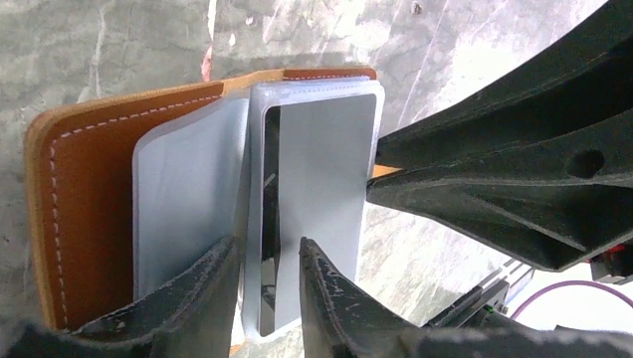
the brown card holder located at (78, 202) camera range	101 millimetres.
range the surface at (540, 123) to the pale grey card located at (326, 183)	77 millimetres.
depth of the pale grey card located at (326, 183)	156 millimetres.
lens-to-surface at (587, 301) distance	656 millimetres.
the surface at (540, 123) depth (from camera)	155 millimetres.
